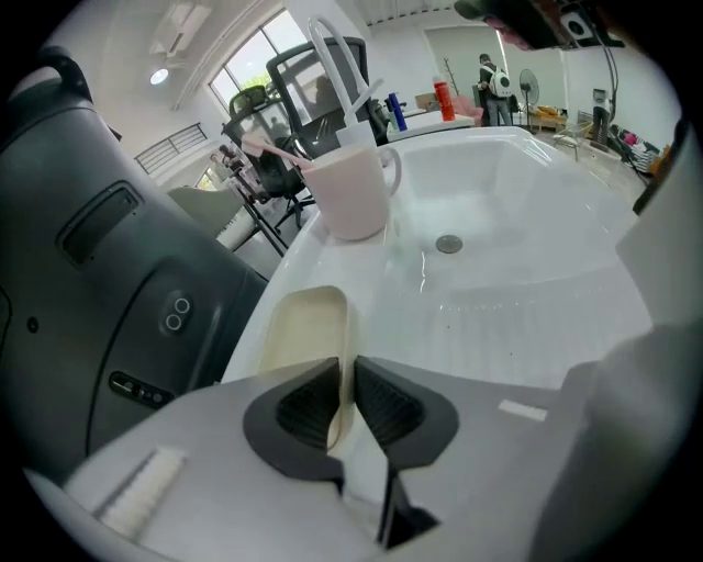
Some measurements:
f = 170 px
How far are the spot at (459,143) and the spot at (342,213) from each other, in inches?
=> 15.7
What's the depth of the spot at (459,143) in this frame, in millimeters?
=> 285
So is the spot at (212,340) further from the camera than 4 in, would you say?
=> Yes.
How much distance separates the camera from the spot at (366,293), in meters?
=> 0.140
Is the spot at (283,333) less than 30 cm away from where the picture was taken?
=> Yes.
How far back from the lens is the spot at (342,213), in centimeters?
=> 16.1
